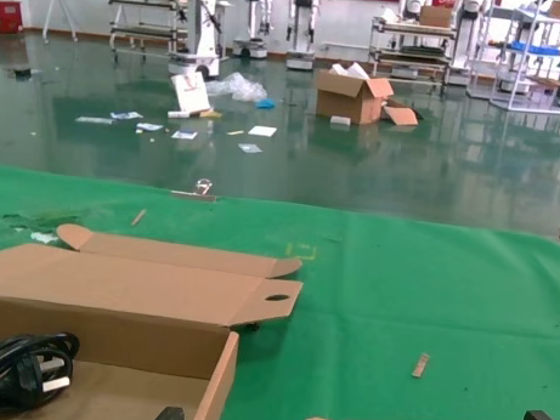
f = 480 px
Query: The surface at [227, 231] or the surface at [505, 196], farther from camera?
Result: surface at [505, 196]
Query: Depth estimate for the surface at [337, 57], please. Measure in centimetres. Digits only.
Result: 587
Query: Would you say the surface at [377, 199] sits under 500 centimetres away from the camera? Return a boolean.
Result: true
